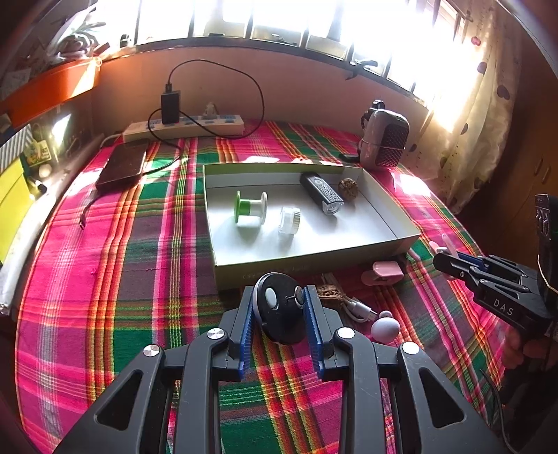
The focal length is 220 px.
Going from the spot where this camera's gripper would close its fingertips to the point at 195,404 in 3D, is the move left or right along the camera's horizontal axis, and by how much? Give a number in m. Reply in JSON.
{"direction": "left", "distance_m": 0.023}

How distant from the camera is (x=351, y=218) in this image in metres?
0.273

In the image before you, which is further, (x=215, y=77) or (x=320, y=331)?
(x=215, y=77)

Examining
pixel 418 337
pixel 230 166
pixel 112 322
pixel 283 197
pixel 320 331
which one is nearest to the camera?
pixel 320 331

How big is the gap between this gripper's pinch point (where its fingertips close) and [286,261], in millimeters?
39

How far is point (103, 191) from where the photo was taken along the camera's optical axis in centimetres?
22.0

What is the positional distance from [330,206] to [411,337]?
0.176 m

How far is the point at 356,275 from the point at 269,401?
0.148 meters

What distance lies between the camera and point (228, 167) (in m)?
0.247

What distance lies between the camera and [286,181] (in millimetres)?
288

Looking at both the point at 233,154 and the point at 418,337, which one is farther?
the point at 233,154

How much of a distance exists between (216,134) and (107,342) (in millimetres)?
393

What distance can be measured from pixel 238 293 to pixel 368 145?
1.196ft

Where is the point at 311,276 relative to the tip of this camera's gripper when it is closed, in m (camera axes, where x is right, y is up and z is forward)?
(0.030, -0.001, 0.067)

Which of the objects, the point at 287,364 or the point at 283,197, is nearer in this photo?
the point at 287,364

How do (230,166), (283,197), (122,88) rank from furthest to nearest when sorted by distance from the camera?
(122,88) → (283,197) → (230,166)

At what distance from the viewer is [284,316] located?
103 mm

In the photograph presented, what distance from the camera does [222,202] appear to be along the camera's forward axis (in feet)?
0.804

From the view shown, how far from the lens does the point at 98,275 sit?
0.489 ft

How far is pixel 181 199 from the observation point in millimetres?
236

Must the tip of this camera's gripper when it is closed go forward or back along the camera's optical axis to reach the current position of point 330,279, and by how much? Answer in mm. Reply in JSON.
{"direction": "forward", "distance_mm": 60}

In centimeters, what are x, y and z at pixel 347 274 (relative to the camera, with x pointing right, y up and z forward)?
(7.0, -3.8, 20.9)

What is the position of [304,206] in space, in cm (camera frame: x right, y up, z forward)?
(3.2, 3.9, 26.8)

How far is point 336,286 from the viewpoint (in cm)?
18.6

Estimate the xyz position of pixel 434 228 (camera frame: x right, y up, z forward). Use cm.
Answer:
(27.9, 1.6, 31.3)

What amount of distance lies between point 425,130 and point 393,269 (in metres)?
0.752
